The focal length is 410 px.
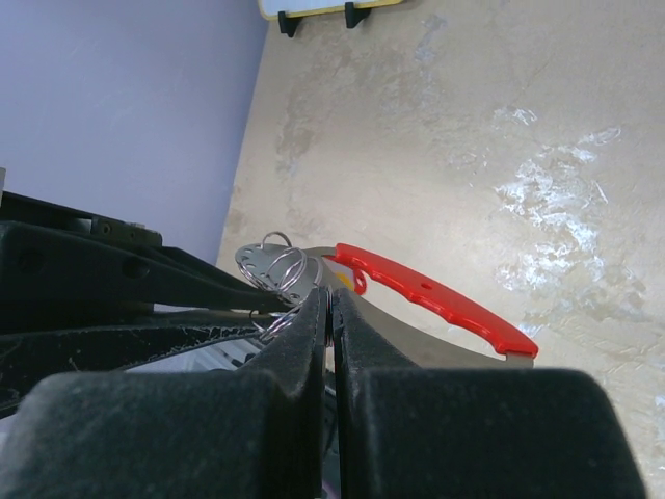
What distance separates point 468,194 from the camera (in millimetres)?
441

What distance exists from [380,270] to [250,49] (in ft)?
2.16

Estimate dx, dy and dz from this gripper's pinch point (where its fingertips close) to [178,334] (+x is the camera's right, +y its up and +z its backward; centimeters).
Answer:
(-6.0, -1.4, -0.5)

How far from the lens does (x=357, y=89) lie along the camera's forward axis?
56.2 centimetres

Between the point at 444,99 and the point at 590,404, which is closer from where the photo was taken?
the point at 590,404

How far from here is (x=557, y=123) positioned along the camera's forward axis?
38.7 cm

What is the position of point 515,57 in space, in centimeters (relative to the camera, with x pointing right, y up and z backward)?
(18.3, 20.5, -41.9)

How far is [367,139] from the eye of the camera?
0.54 metres

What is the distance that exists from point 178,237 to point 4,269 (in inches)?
24.97

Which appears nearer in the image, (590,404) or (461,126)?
(590,404)

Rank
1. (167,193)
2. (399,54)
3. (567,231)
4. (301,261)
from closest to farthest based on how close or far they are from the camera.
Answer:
1. (301,261)
2. (567,231)
3. (399,54)
4. (167,193)

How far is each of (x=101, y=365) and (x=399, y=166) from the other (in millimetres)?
425

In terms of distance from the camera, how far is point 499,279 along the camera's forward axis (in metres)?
0.41

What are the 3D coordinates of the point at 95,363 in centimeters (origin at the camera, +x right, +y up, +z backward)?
(-8.1, -3.6, -13.4)

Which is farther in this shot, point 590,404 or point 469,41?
point 469,41

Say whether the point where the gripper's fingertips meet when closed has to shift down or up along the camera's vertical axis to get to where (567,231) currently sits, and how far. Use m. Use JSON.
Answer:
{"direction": "up", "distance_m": 0.038}

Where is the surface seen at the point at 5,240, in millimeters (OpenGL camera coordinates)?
(-91, 4, -110)

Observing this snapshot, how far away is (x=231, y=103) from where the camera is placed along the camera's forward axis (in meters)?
0.72

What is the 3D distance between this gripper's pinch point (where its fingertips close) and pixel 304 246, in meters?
0.46

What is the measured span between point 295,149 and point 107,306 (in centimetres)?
53.0

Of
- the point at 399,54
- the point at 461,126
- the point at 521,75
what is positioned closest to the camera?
the point at 521,75

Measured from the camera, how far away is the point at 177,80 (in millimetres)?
650

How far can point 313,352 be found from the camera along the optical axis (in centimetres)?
8.7

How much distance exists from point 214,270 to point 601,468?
19.0cm

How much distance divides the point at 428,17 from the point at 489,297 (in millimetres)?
348

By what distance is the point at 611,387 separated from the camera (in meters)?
0.34

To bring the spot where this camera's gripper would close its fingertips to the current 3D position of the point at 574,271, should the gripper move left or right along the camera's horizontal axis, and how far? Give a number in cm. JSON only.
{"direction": "right", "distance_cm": 21.3}
